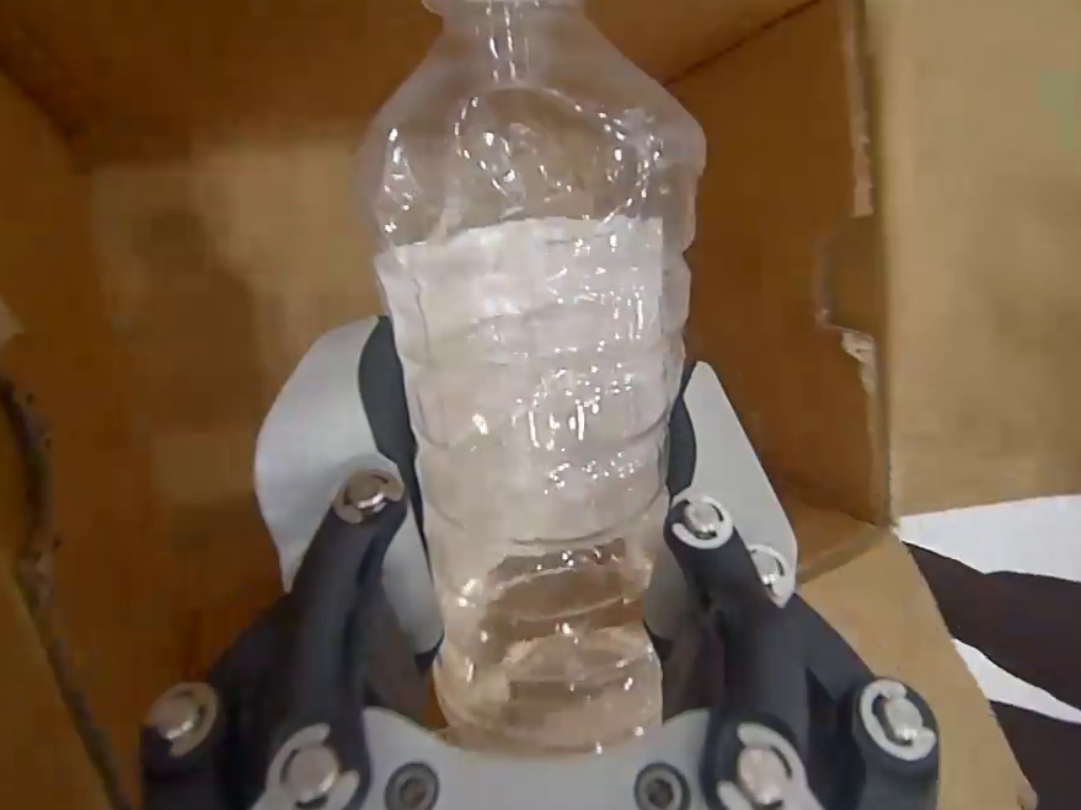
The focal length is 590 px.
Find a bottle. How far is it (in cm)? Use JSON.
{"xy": [529, 171], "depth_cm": 9.8}
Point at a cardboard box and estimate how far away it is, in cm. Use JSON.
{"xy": [97, 41], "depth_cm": 17.3}
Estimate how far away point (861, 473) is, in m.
0.269
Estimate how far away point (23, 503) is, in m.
0.139
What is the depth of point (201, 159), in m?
0.267
